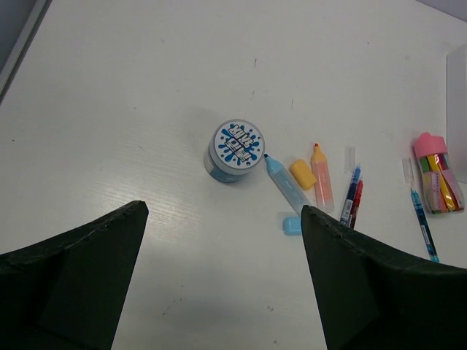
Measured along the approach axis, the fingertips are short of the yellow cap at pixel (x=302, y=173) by 18 centimetres.
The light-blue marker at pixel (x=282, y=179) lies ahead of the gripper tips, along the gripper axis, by 17 centimetres.
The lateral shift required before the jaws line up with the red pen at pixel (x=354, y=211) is 18 centimetres right.
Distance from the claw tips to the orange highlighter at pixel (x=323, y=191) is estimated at 29 centimetres.
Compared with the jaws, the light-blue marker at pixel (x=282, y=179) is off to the right.
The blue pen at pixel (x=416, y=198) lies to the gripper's right.
